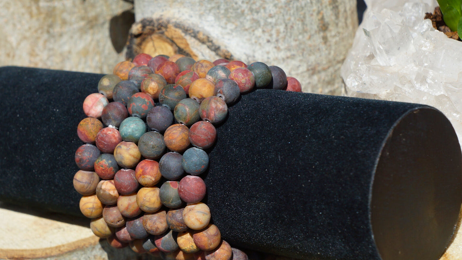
<question>Measure the cherry creek jasper bracelet seen at (131, 141) to the birch wood round seen at (41, 259), straight line. Answer in a sentence.</question>
<answer>I'd say 5.7 cm.</answer>
<question>Depth to the cherry creek jasper bracelet seen at (131, 141), please. Answer in a sentence.</question>
<answer>I'd estimate 20.2 cm.</answer>
<question>From the camera, how far is the birch wood round seen at (41, 259)? Tell me briefly.</question>
<answer>Close to 23.0 cm.</answer>
